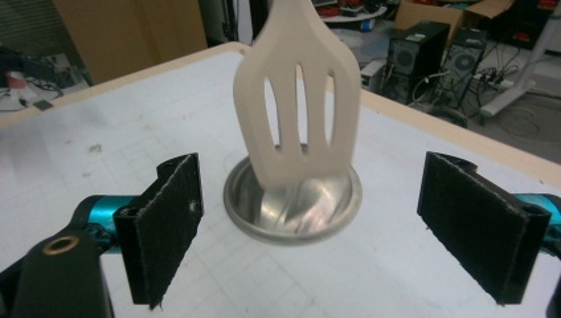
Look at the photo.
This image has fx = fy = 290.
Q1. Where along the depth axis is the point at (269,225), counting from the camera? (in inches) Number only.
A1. 10.5

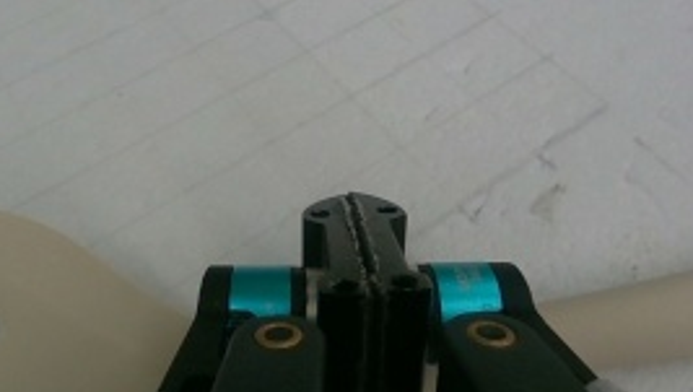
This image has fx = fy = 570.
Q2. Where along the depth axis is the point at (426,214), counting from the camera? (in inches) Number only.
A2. 4.8

